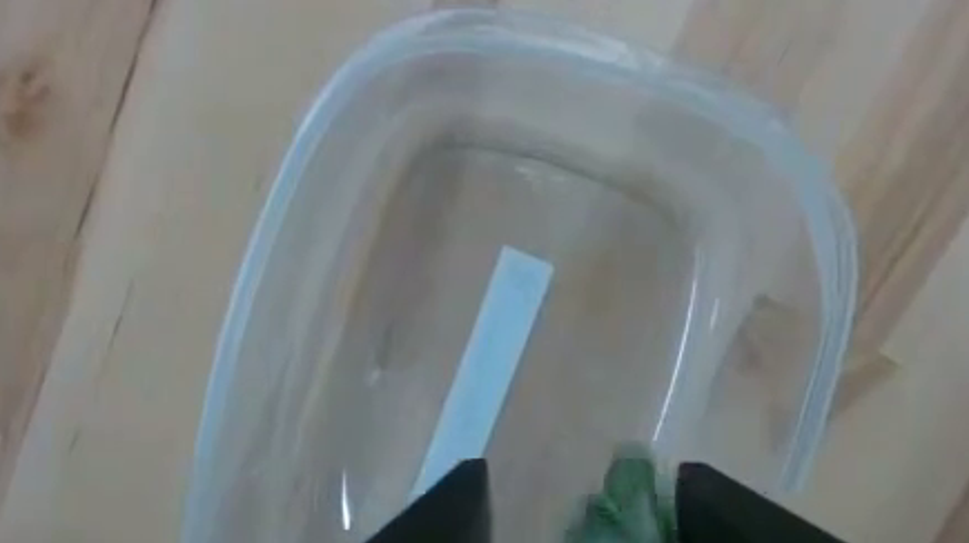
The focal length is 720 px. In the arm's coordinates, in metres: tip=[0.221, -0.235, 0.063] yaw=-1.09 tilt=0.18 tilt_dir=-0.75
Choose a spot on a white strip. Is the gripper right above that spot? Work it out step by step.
White strip: at (522, 274)
Where the gripper would land: (515, 367)
Error right in the picture: about 0.002 m
Error up in the picture: about 0.023 m
Picture right, in the arm's axes = (cos(yaw), sin(yaw)) = (cos(-1.09), sin(-1.09)) = (0.462, -0.887)
Picture up, in the arm's axes = (-sin(yaw), cos(yaw)) = (0.887, 0.462)
Move = error right * picture right + error up * picture up = 0.002 * (0.462, -0.887) + 0.023 * (0.887, 0.462) = (0.021, 0.009) m
New position = tip + move = (0.221, -0.235) + (0.021, 0.009) = (0.242, -0.226) m
Length of the move = sqrt(0.021^2 + 0.009^2) = 0.023 m
Lined up (within 0.02 m)? 0.023 >= 0.02, so no
